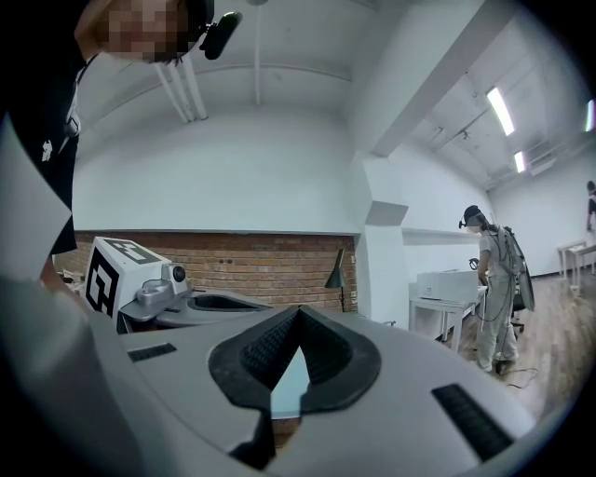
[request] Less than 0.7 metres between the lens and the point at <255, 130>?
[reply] No.
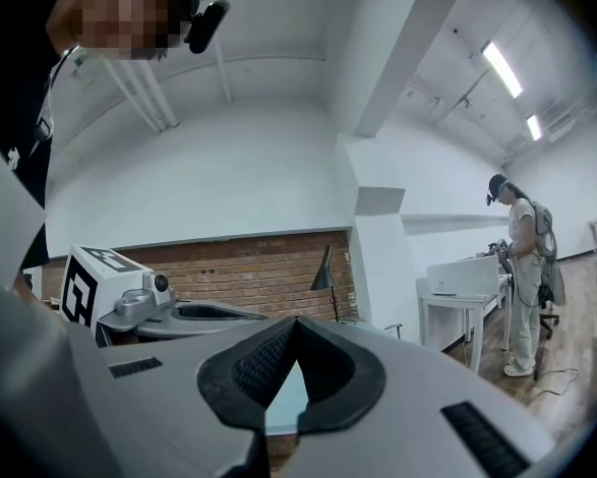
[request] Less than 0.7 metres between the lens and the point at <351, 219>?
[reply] No.
